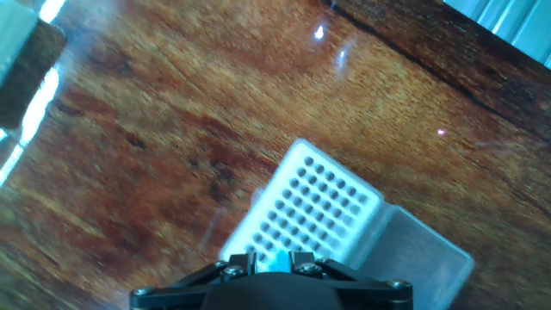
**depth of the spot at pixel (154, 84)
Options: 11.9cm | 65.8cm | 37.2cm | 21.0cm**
37.2cm

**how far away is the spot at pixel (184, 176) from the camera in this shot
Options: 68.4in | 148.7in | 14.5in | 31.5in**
14.5in

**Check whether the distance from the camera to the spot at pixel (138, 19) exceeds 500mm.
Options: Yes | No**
No

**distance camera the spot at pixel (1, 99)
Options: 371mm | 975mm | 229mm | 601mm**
371mm

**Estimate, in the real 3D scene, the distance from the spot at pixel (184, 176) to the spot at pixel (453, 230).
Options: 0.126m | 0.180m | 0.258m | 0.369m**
0.258m

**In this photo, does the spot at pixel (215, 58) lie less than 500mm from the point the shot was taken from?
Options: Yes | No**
Yes

